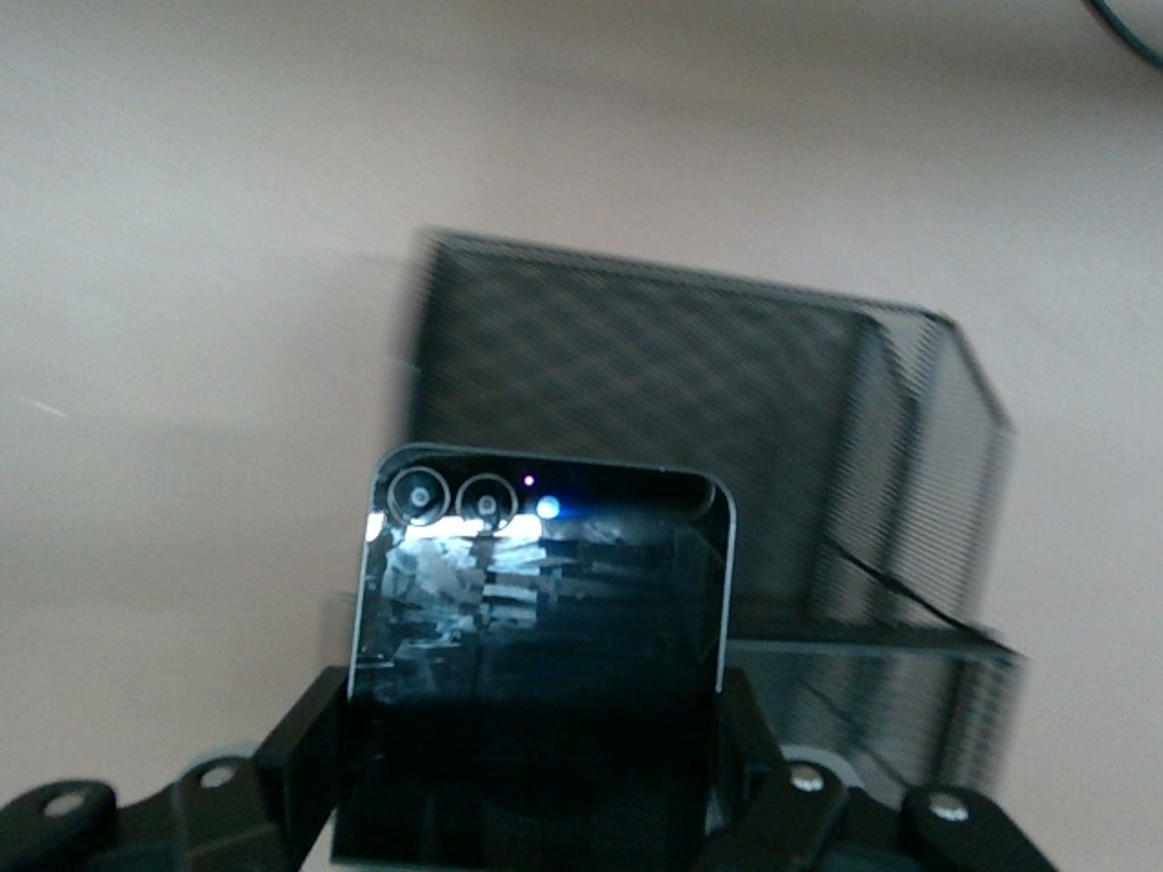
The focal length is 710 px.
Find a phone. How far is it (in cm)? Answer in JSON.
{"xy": [535, 685], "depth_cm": 14.6}
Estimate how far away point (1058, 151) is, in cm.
40.4
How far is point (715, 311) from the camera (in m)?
0.383
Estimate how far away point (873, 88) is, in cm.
38.0
